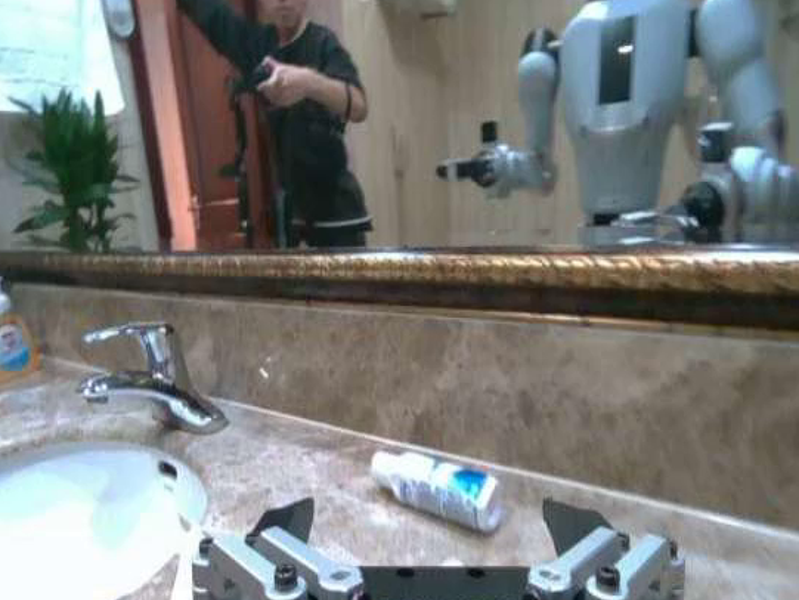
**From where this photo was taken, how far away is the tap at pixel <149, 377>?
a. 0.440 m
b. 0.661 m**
b.

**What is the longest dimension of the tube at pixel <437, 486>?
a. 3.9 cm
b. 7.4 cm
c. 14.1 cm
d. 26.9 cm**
c.

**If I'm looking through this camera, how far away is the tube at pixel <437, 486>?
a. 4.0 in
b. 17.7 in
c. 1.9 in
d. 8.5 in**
b.

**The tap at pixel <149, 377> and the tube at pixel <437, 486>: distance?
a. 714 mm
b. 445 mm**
b.

